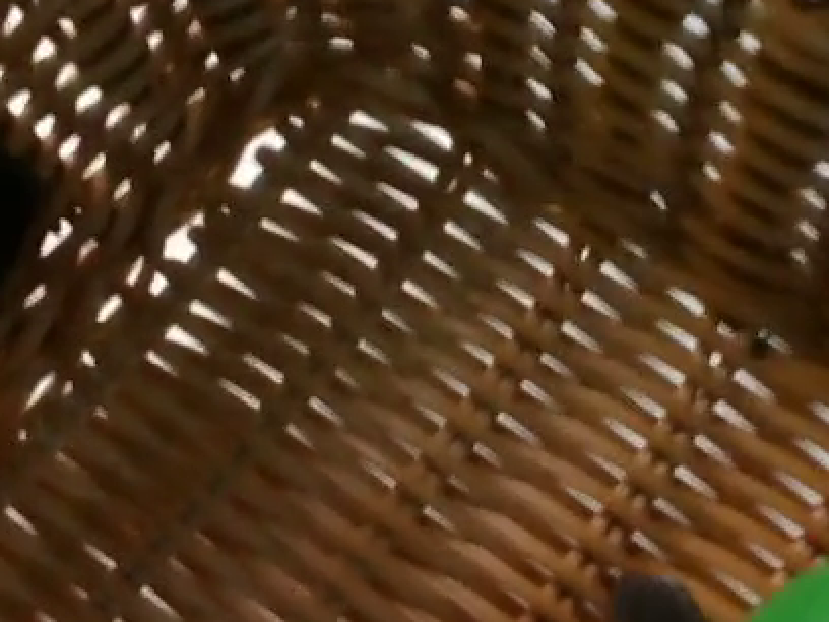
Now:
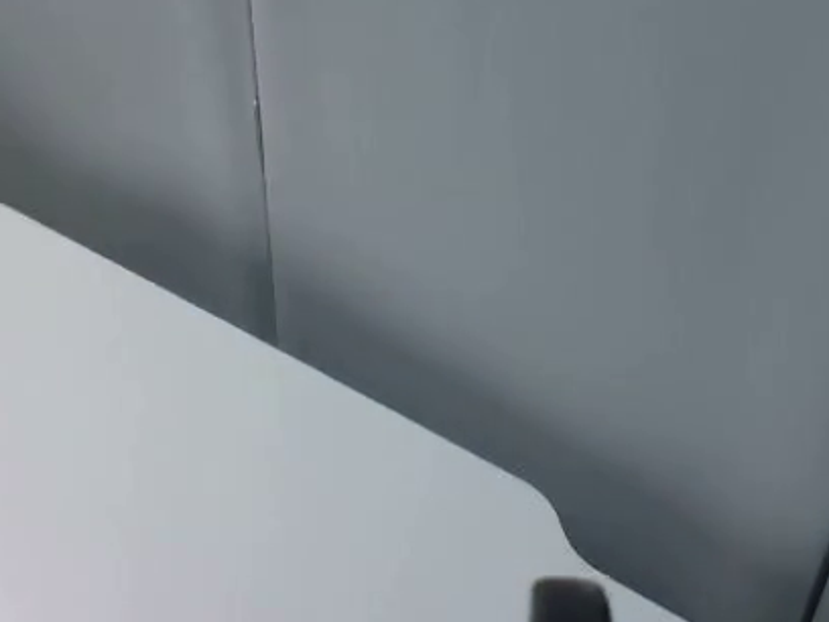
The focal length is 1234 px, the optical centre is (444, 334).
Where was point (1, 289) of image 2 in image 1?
out of view
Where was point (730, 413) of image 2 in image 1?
out of view
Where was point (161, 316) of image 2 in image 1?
out of view
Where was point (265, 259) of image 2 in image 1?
out of view
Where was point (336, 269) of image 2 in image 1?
out of view
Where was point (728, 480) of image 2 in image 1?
out of view
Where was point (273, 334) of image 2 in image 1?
out of view
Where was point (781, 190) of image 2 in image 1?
out of view
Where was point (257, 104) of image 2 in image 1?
out of view
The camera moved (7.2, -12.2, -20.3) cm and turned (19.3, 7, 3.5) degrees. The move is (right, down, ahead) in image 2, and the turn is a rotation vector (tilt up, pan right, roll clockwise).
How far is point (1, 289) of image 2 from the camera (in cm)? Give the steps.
In image 1: out of view, so can't triangulate
Estimated depth ≈ 79.5 cm
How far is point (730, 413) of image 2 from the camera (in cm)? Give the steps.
In image 1: out of view, so can't triangulate
Estimated depth ≈ 58.6 cm
